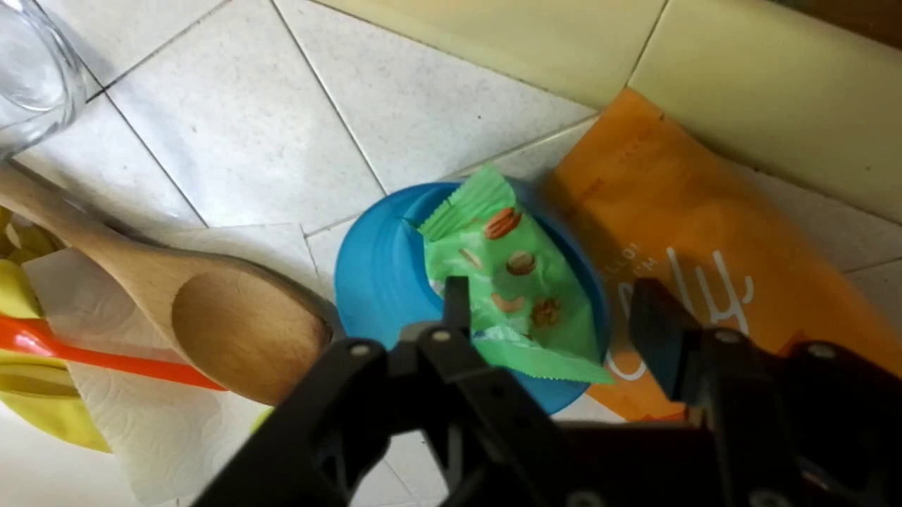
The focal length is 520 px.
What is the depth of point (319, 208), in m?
0.267
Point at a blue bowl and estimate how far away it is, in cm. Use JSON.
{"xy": [386, 298], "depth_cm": 25.9}
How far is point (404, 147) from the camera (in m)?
0.239
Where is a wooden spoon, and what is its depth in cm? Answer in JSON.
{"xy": [245, 328], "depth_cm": 29.5}
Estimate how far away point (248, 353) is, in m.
0.296
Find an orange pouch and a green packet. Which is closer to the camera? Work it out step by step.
Orange pouch: at (671, 222), depth ≈ 22.2 cm
Green packet: at (490, 245), depth ≈ 18.8 cm
Depths: 18.8 < 22.2
Answer: green packet
